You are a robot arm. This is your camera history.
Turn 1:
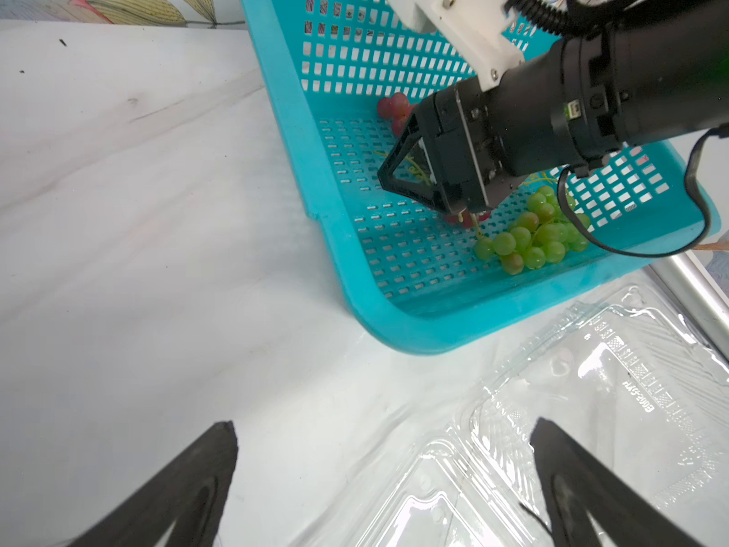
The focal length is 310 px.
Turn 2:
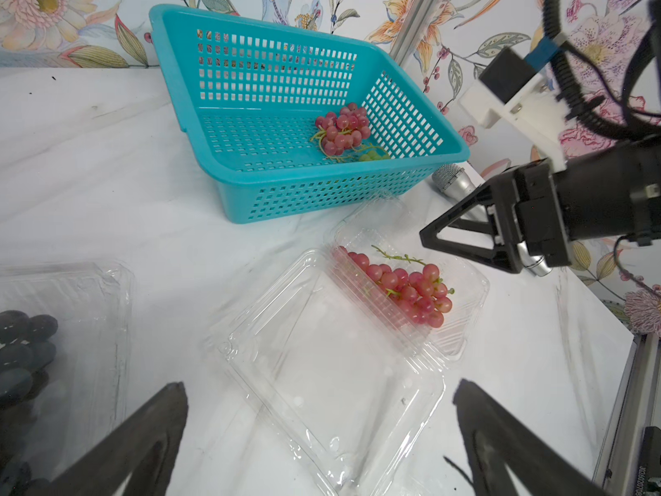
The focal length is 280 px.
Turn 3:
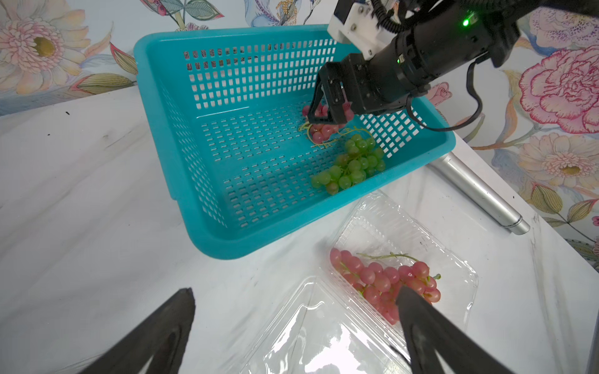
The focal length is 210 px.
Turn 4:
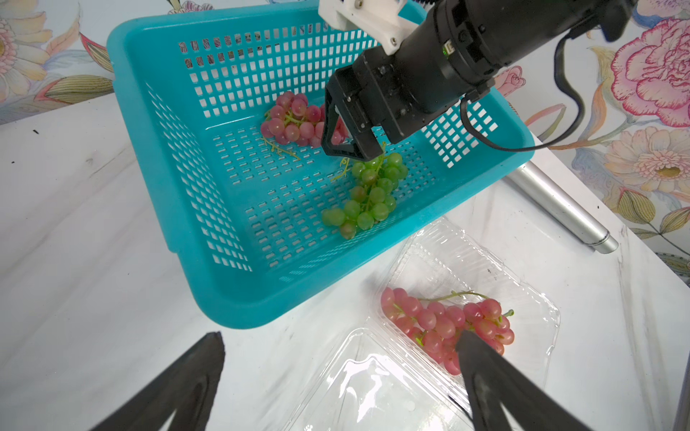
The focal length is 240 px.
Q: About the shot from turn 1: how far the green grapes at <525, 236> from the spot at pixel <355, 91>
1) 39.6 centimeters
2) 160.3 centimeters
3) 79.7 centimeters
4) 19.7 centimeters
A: 4
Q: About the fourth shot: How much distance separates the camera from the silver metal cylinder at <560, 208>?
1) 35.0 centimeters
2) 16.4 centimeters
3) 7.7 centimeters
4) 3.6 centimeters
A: 1
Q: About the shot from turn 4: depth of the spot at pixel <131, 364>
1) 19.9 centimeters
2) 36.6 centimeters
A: 1
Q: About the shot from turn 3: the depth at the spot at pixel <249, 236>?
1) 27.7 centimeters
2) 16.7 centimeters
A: 2
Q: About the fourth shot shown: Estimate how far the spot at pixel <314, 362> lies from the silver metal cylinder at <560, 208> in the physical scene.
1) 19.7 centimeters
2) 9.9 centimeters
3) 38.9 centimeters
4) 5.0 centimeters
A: 3
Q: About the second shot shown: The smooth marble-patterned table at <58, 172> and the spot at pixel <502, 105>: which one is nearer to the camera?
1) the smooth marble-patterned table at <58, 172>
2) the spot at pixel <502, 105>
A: 2
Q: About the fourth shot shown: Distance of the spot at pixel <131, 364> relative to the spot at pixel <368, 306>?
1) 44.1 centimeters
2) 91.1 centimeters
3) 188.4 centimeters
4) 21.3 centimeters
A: 4
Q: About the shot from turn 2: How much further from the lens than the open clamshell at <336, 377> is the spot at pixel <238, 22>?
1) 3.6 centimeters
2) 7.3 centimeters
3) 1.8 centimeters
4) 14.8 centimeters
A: 2
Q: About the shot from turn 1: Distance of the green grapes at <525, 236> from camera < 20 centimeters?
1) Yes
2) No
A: 2
